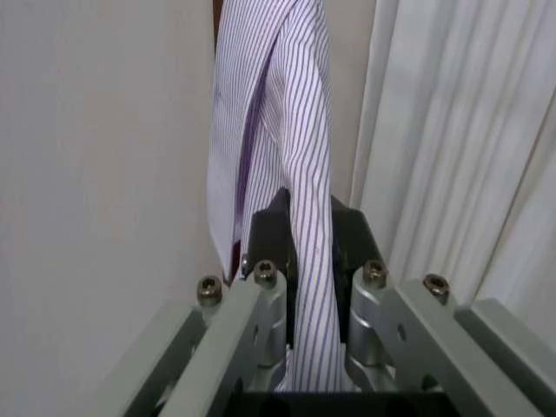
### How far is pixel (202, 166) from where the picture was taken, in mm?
Pixel (202, 166) sits about 527 mm away.

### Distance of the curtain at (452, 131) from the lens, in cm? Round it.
Roughly 52 cm from the viewpoint.

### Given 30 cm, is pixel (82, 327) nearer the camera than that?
no

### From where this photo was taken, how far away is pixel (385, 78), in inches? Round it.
23 in or so.

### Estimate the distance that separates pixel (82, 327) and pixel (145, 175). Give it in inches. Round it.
It comes to 9 in.

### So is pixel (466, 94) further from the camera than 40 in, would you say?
no

